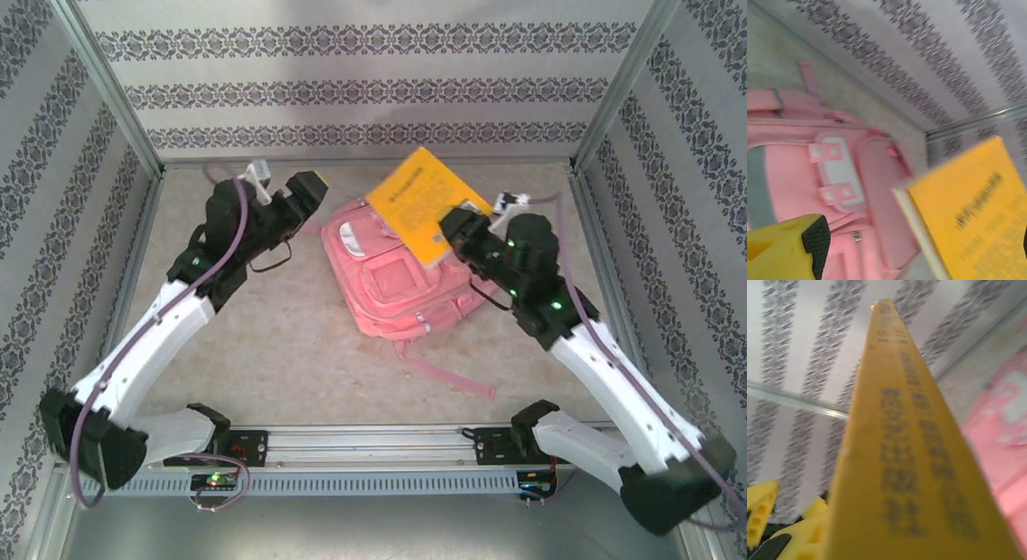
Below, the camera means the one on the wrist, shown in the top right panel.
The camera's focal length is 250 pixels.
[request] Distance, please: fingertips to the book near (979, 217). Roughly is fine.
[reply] 0.16 m away.
